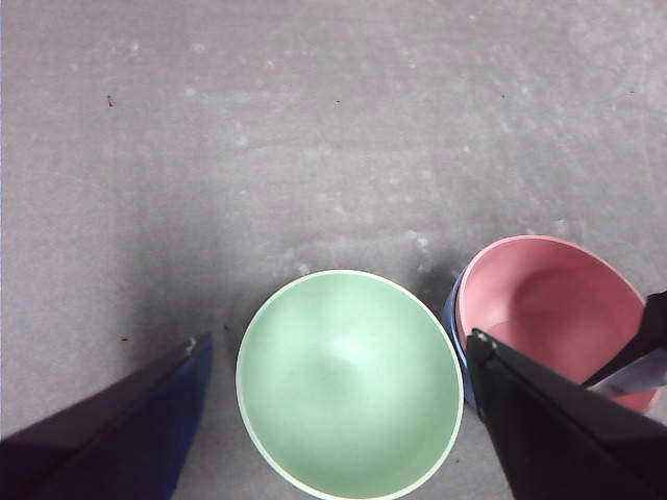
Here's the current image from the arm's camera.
quick one: does the blue bowl at (448,317) have to move left or right to line up with the gripper?

left

In a straight line, is the green bowl at (350,391) within 100 millimetres of where the gripper's fingertips are? (yes/no)

no

